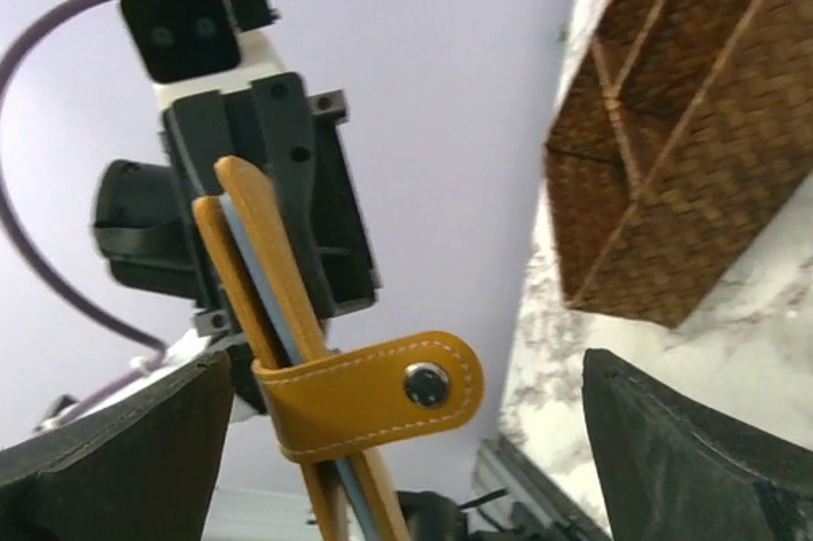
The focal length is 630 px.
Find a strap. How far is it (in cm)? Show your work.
Position in the image: (357, 384)
Edges: (271, 414), (482, 378)
Apparent size = sqrt((482 - 271)^2 + (414 - 378)^2) = 214 px
True size ≈ 4.8 cm
Distance = focal length * true size / apparent size = 630 * 4.8 / 214 = 14.1 cm
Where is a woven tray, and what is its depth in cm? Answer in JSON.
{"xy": [762, 15], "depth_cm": 26.4}
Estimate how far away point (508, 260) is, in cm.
85.1
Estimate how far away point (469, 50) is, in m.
0.85
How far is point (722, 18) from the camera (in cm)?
36.0
